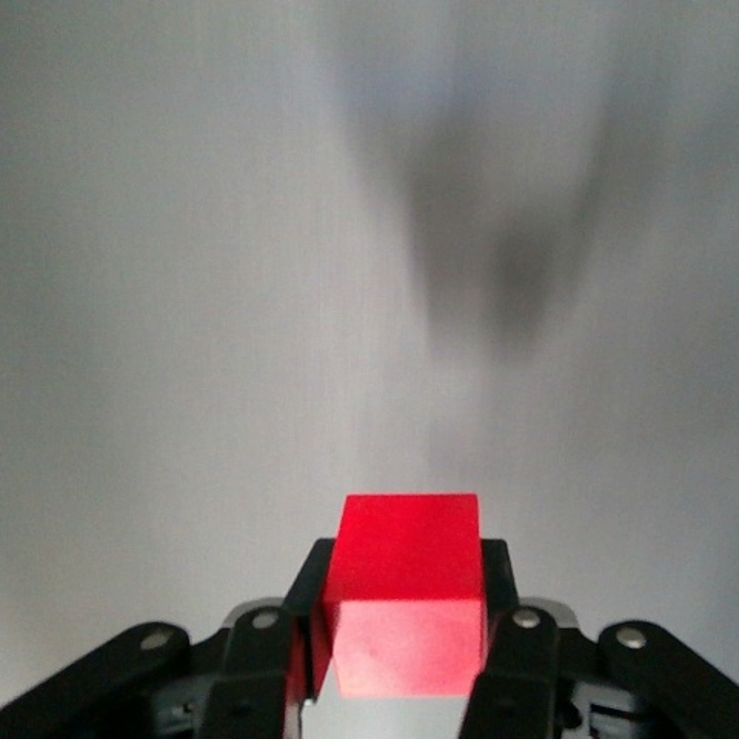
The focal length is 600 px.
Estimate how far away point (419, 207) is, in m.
0.185
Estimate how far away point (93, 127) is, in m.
0.180
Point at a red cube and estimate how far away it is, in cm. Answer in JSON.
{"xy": [404, 593], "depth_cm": 12.2}
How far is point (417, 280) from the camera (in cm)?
19.9
